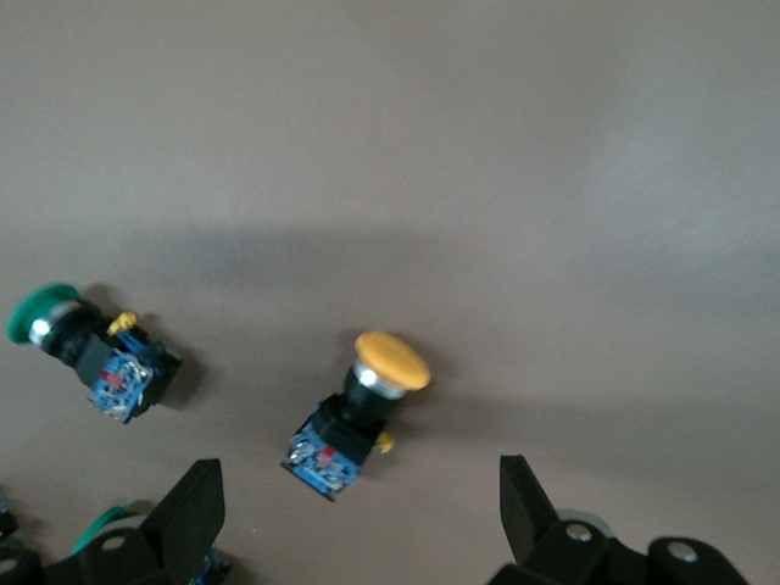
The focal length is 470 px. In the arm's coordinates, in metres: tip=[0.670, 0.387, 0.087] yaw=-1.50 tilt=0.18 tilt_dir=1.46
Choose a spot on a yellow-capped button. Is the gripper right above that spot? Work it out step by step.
Yellow-capped button: at (354, 407)
Spot straight below the gripper: (389, 412)
Gap right in the picture: about -0.017 m
Gap up in the picture: about 0.003 m
Picture right, in the arm's axes = (cos(yaw), sin(yaw)) = (cos(-1.50), sin(-1.50)) = (0.071, -0.997)
Picture up, in the arm's axes = (-sin(yaw), cos(yaw)) = (0.997, 0.071)
Move = gap right * picture right + gap up * picture up = -0.017 * (0.071, -0.997) + 0.003 * (0.997, 0.071) = (0.002, 0.017) m
Goal = tip + move = (0.670, 0.387) + (0.002, 0.017) = (0.672, 0.404) m
Length of the move = sqrt(0.002^2 + 0.017^2) = 0.017 m
Lined up (within 0.02 m)? 0.017 < 0.02, so yes
